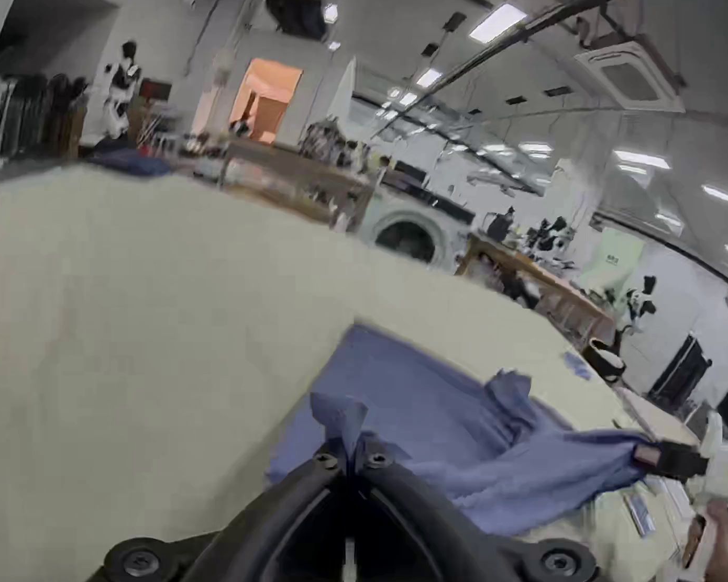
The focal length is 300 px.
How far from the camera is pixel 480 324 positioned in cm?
81.2

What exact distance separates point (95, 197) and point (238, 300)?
0.489 meters

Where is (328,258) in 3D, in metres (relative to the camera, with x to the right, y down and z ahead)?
(-0.091, -0.083, 0.755)

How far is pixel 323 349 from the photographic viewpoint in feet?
1.348

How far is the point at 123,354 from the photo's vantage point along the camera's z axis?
23.7 cm

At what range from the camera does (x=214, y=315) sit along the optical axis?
0.363 meters

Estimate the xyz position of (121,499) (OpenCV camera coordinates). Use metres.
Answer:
(-0.173, 0.148, 0.130)

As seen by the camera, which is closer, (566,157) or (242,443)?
(242,443)

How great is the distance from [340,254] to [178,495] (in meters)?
0.731

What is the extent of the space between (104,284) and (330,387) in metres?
0.333

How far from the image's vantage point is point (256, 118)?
5.544m

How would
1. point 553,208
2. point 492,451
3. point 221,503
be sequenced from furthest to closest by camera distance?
1. point 553,208
2. point 492,451
3. point 221,503

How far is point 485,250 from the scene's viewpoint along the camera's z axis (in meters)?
1.787

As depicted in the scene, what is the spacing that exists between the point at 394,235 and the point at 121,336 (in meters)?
1.559

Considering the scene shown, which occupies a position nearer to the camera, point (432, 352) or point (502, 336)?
point (432, 352)

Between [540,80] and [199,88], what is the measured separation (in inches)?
326.11

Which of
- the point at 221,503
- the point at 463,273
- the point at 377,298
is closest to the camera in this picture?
the point at 221,503

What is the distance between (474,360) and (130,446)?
59.8 cm

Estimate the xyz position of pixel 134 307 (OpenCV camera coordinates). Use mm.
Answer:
(-283, 16, 297)

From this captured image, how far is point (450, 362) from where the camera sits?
54.2 cm

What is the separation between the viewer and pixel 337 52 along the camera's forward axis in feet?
16.664

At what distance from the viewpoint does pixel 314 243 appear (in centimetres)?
82.8

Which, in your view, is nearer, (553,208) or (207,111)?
(207,111)
